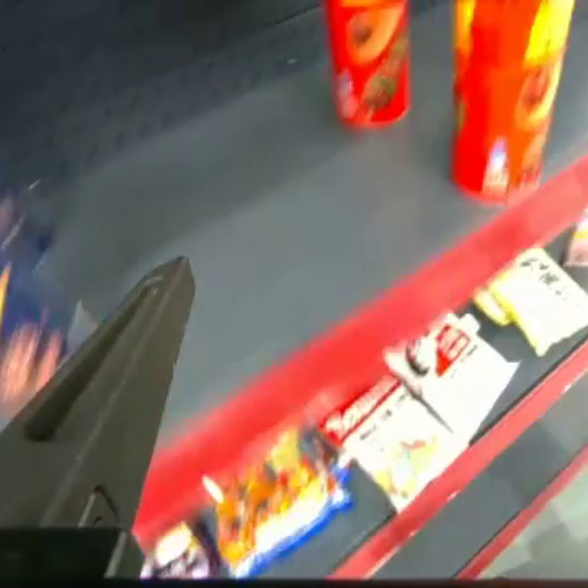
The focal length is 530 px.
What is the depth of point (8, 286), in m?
0.237
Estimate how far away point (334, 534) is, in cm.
64.4
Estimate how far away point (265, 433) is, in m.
0.313
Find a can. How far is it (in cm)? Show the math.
Location: (360, 80)
Opposite edges: (333, 64), (407, 62)
Size in the image = √((407 - 333)² + (64 - 62)²) = 74 px
True size ≈ 6.2 cm
Distance = focal length · true size / size in the image = 530 · 6.2 / 74 = 44.4 cm
